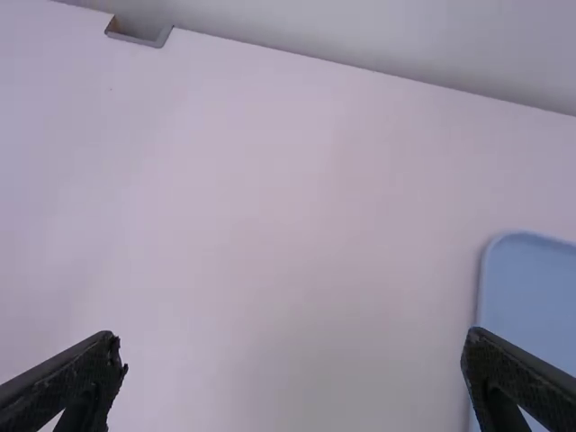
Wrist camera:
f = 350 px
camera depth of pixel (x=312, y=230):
11.2 inches
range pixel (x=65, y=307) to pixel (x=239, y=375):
5.5 inches
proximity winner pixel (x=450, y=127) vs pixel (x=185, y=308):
Pixel (x=185, y=308)
